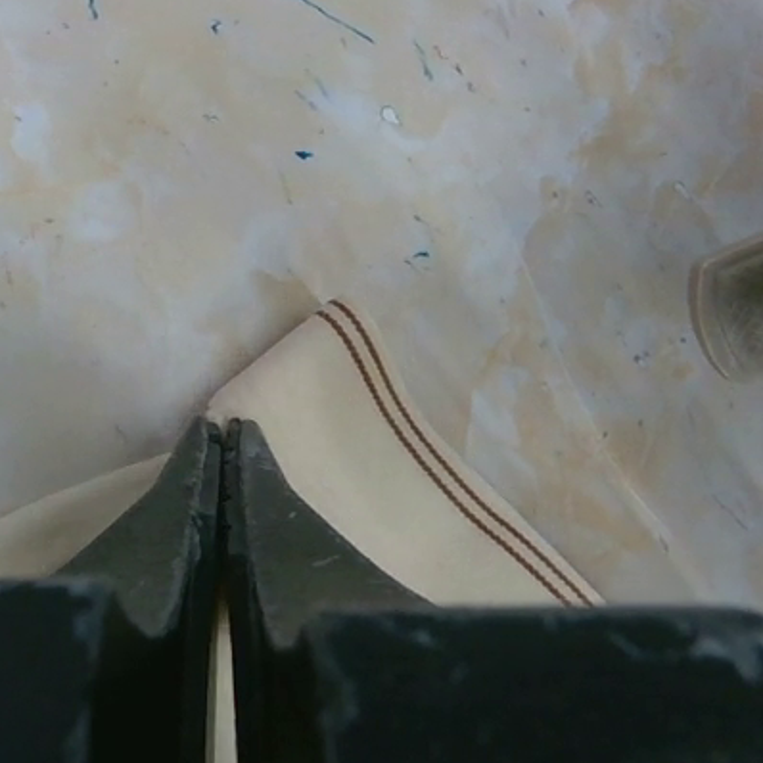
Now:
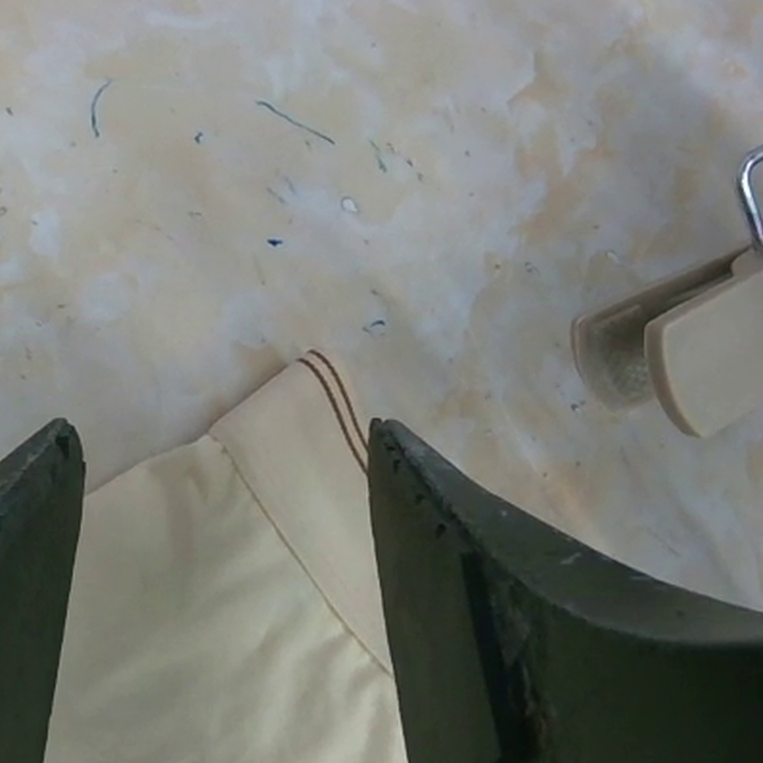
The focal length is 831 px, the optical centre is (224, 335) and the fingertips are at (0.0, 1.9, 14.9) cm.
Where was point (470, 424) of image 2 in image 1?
[523, 375]
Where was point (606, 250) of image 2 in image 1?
[674, 181]
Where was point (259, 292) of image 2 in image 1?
[286, 212]
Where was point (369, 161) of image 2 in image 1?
[412, 66]
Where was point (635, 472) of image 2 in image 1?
[701, 434]
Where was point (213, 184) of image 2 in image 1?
[233, 83]
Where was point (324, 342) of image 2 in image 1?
[360, 274]
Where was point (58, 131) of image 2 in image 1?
[48, 9]
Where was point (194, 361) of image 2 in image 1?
[208, 292]
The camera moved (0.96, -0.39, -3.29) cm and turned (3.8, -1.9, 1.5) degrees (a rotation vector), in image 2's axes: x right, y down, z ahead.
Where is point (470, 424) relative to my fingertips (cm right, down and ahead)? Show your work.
Match in image 1: (523, 375)
Lens distortion: small
Corrected for the turn = (523, 375) rotated by (-3.8, 1.9, -1.5) degrees = (558, 423)
Shift in x = 558 - 470 = 88 px
Pixels from centre = 558 - 224 = 334 px
Depth = (focal length · move right - pixels from centre · move ahead) / shift = (831 · 0.96 - 334 · (-3.29)) / 88 = (797.76 - (-1098.86)) / 88 = 1896.62 / 88 = 21.6 cm
Right of the camera = (x - centre x) · depth / focal length = (470 - 224) · 21.6 / 831 = 6.4 cm
Down from the camera = (y - centre y) · depth / focal length = (424 - 335) · 21.6 / 831 = 2.3 cm
From the fingertips = (right, down, depth) - fingertips = (6.4, 2.3, 21.6) - (0.0, 1.9, 14.9) = (6.4, 0.4, 6.7) cm
Between the fingers? no
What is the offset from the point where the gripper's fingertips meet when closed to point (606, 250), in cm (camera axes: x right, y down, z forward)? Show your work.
Match in image 1: (674, 181)
Lens distortion: small
Corrected for the turn = (674, 181) rotated by (-3.8, 1.9, -1.5) degrees = (702, 223)
Shift in x = 702 - 606 = 96 px
Pixels from centre = 702 - 224 = 478 px
Depth = (focal length · move right - pixels from centre · move ahead) / shift = (831 · 0.96 - 478 · (-3.29)) / 96 = (797.76 - (-1572.62)) / 96 = 2370.38 / 96 = 24.7 cm
Right of the camera = (x - centre x) · depth / focal length = (606 - 224) · 24.7 / 831 = 11.4 cm
Down from the camera = (y - centre y) · depth / focal length = (250 - 335) · 24.7 / 831 = -2.5 cm
From the fingertips = (right, down, depth) - fingertips = (11.4, -2.5, 24.7) - (0.0, 1.9, 14.9) = (11.4, -4.4, 9.8) cm
Between the fingers? no
